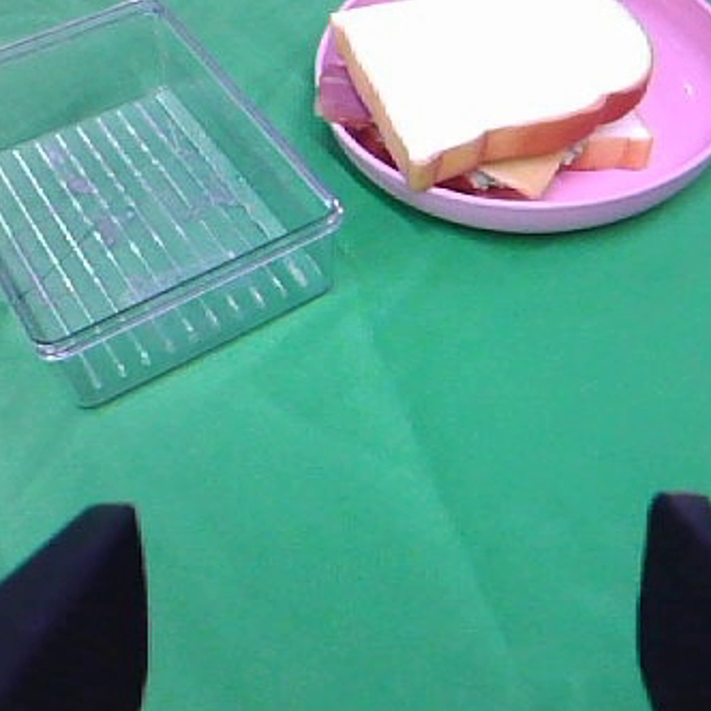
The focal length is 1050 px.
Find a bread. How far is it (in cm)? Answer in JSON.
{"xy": [504, 69], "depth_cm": 48.8}
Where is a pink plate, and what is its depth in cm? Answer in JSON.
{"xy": [699, 86], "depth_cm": 53.7}
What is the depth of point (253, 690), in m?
0.36
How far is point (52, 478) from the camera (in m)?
0.41
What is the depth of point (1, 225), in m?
0.50
